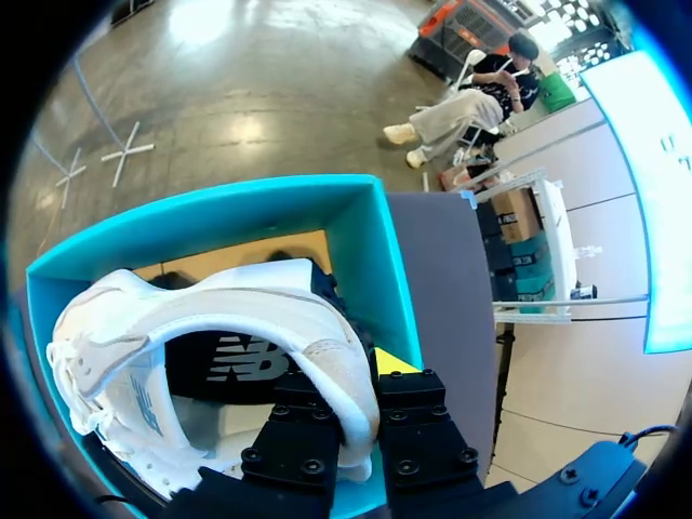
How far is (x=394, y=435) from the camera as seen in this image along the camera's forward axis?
5.7 cm

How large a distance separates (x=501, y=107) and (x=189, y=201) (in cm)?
170.7

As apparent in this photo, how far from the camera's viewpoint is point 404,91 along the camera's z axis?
1514 millimetres

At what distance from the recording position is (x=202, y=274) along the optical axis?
0.213m

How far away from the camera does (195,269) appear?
0.210m

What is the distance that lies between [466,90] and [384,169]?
71.9cm

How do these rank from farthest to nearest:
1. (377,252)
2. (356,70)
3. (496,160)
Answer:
(496,160) → (356,70) → (377,252)

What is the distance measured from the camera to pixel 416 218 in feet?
1.162

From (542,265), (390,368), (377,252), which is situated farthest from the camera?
(542,265)

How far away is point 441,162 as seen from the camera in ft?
5.007

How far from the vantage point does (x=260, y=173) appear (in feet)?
3.243

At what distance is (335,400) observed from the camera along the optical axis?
0.068 m

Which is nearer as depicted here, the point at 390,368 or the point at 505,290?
the point at 390,368

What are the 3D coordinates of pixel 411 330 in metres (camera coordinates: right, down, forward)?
(0.036, 0.046, 0.158)

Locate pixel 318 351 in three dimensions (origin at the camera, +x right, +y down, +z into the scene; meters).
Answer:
(-0.015, 0.030, 0.076)

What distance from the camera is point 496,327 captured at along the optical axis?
163.0 cm

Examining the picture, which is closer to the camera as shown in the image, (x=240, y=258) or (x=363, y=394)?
(x=363, y=394)

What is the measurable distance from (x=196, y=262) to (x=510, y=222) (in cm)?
132.9

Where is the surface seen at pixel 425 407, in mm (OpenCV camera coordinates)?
(24, 52, 71)

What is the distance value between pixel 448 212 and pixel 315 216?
27.2cm

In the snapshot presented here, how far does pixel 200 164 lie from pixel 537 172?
5.702 feet

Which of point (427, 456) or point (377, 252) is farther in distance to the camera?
point (377, 252)

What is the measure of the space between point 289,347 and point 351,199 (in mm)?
139
